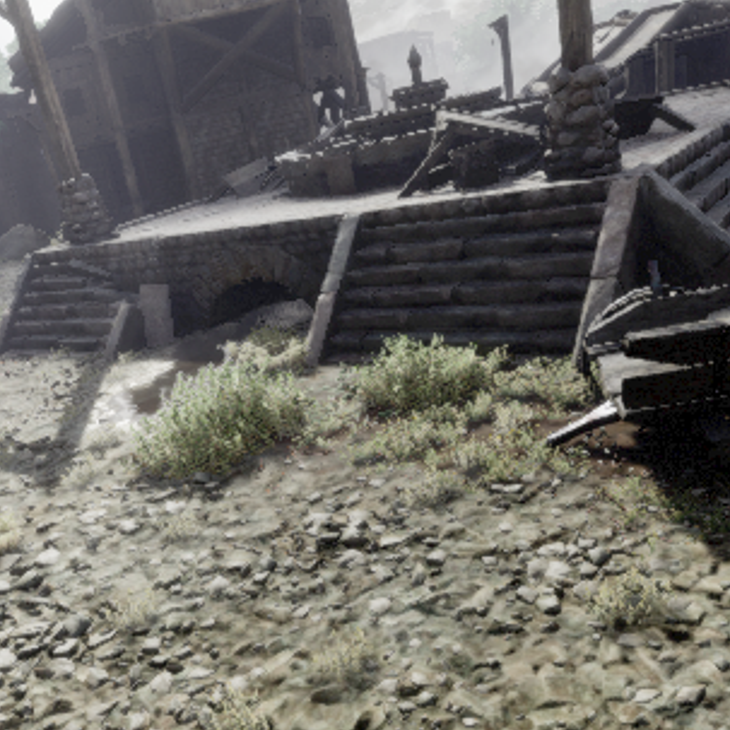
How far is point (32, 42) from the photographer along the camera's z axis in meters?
14.8

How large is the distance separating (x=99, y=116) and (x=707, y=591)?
104 ft

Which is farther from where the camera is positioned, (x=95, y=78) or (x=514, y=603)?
(x=95, y=78)

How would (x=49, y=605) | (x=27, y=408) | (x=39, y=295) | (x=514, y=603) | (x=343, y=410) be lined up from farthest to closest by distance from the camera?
(x=39, y=295) > (x=27, y=408) > (x=343, y=410) > (x=49, y=605) > (x=514, y=603)

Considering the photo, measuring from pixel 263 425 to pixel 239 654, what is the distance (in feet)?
12.1

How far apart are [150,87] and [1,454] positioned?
85.2 ft

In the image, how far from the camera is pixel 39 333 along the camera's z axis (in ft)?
48.2

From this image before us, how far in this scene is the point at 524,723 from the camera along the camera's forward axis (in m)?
3.77

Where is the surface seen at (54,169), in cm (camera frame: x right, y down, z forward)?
(-1170, -707, 2954)

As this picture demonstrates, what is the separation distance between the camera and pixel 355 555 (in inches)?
218

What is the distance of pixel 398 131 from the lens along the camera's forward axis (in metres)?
15.6

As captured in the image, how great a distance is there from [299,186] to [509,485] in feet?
35.2

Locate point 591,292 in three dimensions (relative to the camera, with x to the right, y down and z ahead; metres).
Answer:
(2.38, -0.69, 8.65)

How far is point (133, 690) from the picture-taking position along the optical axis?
14.7 feet

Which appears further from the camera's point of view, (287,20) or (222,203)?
(287,20)

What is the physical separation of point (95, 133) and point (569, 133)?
85.8 ft

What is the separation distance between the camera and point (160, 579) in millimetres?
5745

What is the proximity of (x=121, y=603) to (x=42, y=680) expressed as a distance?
873 millimetres

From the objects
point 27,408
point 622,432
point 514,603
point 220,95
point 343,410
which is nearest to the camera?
point 514,603

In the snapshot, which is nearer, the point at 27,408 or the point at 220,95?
the point at 27,408

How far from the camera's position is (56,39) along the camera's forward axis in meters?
32.1

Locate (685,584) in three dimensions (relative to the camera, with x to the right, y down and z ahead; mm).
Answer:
(1924, 1348, 4653)

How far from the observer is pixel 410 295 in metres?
10.1
